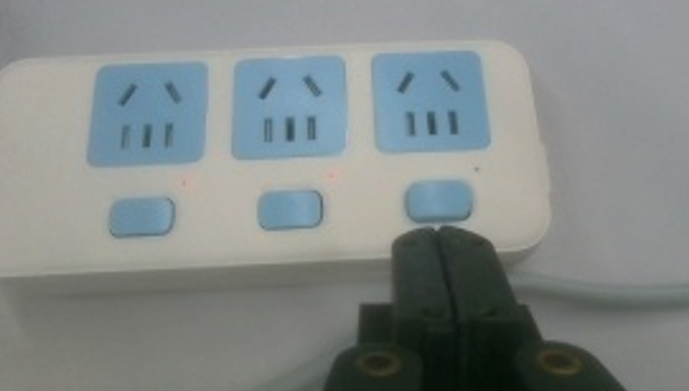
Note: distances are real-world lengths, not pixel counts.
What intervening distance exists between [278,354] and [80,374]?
62mm

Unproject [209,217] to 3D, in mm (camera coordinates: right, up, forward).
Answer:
(-38, -6, 159)

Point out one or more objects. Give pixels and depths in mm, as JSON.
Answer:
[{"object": "white power strip", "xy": [258, 171], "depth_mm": 163}, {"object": "table", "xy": [675, 34], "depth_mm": 206}]

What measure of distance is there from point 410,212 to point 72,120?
0.104 meters

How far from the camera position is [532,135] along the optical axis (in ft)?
0.534

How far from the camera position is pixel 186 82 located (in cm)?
17.4

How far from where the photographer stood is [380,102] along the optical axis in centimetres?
16.9

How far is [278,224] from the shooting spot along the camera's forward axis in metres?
0.157

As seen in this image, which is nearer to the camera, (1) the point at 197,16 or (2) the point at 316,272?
(2) the point at 316,272

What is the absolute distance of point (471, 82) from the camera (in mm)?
170

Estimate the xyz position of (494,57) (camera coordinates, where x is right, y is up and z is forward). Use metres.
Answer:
(0.047, 0.043, 0.174)

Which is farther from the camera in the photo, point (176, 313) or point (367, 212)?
point (176, 313)

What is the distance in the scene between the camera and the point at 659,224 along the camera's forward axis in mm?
180

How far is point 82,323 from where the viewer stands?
0.180 meters

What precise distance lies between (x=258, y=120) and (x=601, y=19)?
0.139m

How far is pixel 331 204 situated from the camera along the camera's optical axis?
6.24 inches
